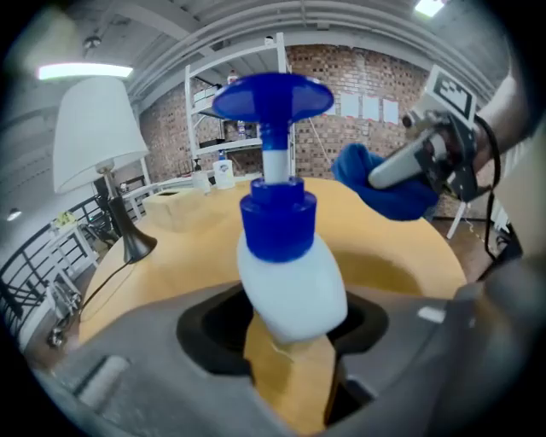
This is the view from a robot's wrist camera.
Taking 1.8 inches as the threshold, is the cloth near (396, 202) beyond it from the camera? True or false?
True

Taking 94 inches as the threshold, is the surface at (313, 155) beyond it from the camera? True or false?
False

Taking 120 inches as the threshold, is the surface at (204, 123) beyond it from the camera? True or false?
False

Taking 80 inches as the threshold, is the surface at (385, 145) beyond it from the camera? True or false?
False

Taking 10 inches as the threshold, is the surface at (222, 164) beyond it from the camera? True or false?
True

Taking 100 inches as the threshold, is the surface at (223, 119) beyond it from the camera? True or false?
False

